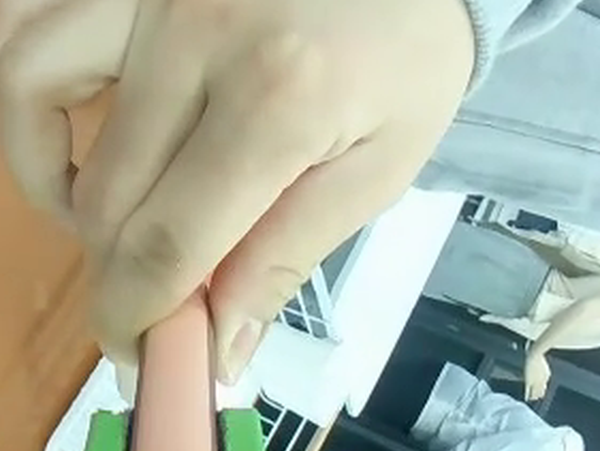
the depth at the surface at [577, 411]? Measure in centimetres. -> 478.7 centimetres.
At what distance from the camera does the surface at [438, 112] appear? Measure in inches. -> 9.1 inches.
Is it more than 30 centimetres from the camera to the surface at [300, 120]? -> Nope.
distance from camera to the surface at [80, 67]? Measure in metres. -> 0.212 metres.
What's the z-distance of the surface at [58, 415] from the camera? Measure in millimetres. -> 678 millimetres.
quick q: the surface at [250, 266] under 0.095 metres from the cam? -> Nope.
